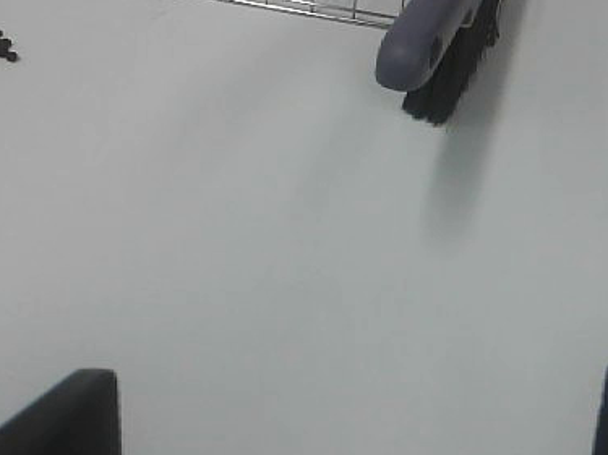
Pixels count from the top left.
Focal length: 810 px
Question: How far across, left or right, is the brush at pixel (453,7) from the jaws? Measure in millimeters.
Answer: 60 mm to the right

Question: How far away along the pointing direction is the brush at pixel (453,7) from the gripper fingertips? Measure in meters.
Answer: 0.349 m

